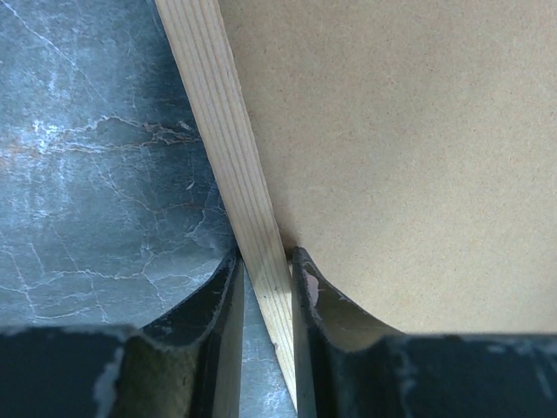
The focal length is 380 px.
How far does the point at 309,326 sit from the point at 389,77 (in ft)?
0.30

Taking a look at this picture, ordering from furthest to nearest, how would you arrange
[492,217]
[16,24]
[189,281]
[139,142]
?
1. [492,217]
2. [189,281]
3. [139,142]
4. [16,24]

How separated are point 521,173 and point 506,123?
29mm

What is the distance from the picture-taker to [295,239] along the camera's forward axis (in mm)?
152

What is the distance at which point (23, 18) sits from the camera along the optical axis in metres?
0.10

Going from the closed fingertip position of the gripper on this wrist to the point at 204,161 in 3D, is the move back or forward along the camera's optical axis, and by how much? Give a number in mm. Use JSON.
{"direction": "back", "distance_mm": 19}

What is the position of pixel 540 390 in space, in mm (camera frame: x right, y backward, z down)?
(22, -32, 15)

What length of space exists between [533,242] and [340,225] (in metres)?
0.11

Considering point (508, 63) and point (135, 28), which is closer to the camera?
point (135, 28)

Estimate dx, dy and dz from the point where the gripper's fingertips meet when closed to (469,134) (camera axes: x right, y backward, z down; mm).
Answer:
(80, -1, -49)

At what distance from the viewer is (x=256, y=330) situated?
0.239ft

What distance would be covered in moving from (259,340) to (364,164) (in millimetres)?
86

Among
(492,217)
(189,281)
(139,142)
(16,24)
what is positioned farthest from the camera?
(492,217)

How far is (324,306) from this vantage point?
0.293 feet

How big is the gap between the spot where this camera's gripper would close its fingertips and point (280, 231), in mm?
12

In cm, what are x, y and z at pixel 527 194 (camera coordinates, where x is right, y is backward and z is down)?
(11.6, -17.5, -0.7)

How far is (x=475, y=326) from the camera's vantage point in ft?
0.70

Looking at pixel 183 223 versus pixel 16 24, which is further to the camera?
pixel 183 223

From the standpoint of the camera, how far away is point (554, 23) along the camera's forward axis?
0.14 meters

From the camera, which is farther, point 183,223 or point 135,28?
point 183,223

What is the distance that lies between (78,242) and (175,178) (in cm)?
4.1

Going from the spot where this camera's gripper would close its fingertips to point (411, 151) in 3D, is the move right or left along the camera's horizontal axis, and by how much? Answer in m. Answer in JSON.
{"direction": "right", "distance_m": 0.056}

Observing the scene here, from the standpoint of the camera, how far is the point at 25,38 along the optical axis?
0.326ft

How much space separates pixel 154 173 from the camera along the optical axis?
0.13m

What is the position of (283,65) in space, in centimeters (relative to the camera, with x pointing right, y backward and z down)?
(0.1, -11.8, -4.5)

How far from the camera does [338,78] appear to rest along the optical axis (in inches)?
4.94

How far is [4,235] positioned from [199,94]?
0.08 m
